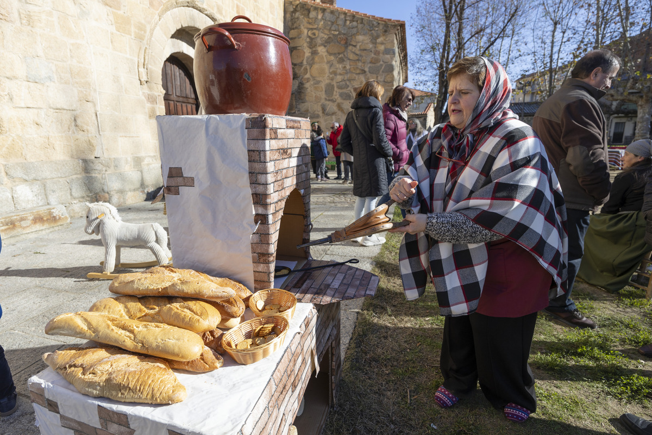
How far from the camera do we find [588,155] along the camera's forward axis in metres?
2.91

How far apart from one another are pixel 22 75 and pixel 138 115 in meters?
2.15

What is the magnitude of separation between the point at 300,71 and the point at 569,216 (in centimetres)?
1187

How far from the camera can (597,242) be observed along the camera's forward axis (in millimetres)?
4324

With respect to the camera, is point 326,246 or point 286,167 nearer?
point 286,167

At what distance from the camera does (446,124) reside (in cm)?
208

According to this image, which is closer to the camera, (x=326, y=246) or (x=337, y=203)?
(x=326, y=246)

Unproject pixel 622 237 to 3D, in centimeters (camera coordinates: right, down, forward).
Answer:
(349, 23, 411)

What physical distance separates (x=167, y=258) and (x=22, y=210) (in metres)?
2.85

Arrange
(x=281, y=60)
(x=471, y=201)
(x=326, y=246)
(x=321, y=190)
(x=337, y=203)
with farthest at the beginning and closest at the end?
(x=321, y=190) → (x=337, y=203) → (x=326, y=246) → (x=281, y=60) → (x=471, y=201)

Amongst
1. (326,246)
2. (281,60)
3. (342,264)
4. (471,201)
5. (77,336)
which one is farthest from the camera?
(326,246)

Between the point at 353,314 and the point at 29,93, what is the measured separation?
5467 millimetres

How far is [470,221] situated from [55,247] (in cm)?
514

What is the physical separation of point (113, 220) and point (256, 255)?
2.61 m

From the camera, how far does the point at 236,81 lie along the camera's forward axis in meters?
1.92

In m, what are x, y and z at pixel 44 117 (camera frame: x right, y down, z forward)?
(-4.21, -1.50, 5.21)

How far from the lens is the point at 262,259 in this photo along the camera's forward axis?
196 cm

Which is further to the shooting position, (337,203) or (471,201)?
(337,203)

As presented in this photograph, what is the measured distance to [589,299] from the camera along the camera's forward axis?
3941 mm

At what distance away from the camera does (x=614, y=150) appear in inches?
594

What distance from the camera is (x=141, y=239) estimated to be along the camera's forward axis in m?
3.76

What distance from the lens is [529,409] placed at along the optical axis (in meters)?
2.17

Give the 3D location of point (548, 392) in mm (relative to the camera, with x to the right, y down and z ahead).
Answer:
(1572, 1234, 2463)
